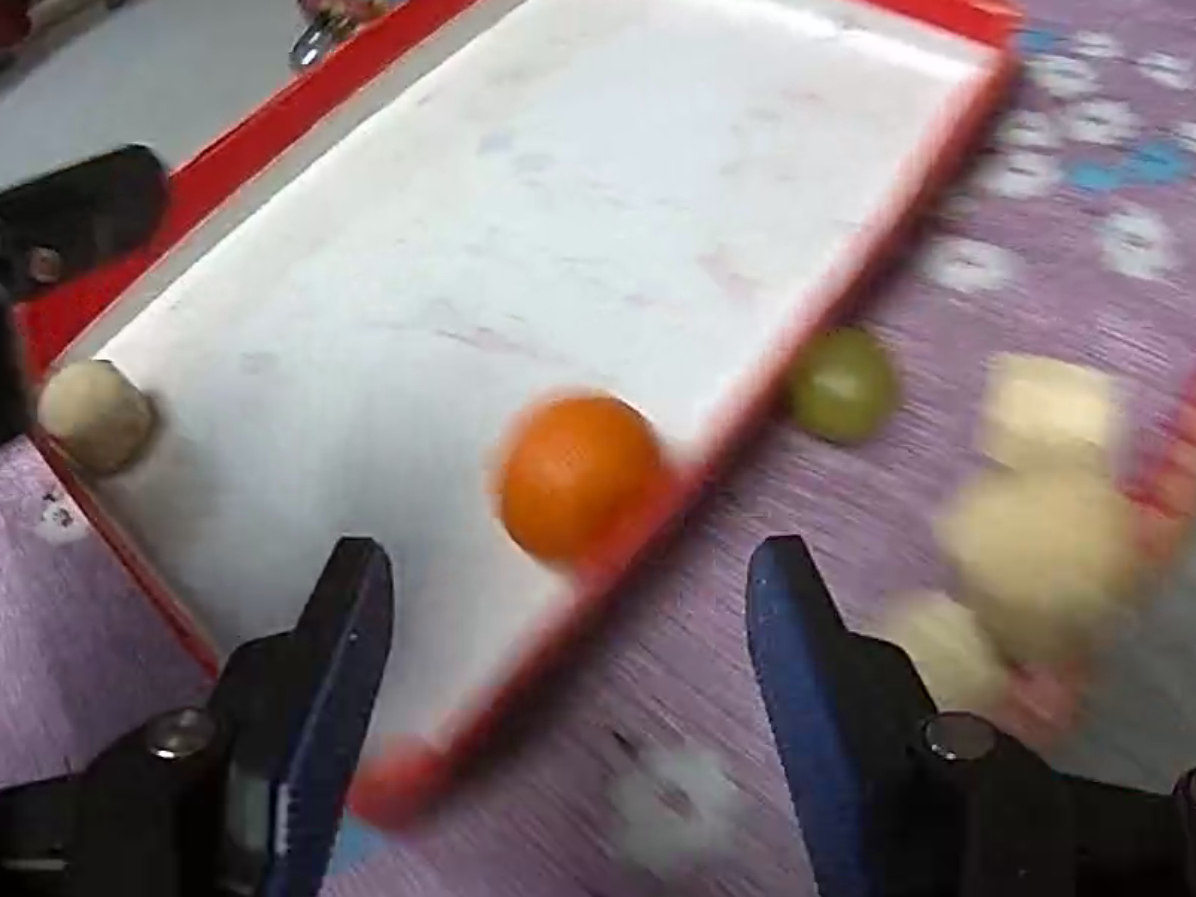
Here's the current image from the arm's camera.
Looking at the picture, what's the actual width of the orange at pixel x=583, y=476 in meters? Answer in a sentence. A gripper closing on the orange at pixel x=583, y=476 needs an opening of about 0.035 meters.
the green fruit at pixel x=844, y=382, width
I need it in meters. Answer in a sentence. For the green fruit at pixel x=844, y=382, the width is 0.026 meters.
Can you measure the green fruit at pixel x=844, y=382 to the orange at pixel x=583, y=476 in meters? Answer in a sentence. The direct distance between the green fruit at pixel x=844, y=382 and the orange at pixel x=583, y=476 works out to 0.064 meters.
please estimate depth for the green fruit at pixel x=844, y=382
I need it in meters. Answer in a sentence. The green fruit at pixel x=844, y=382 has a depth from the camera of 0.195 meters.
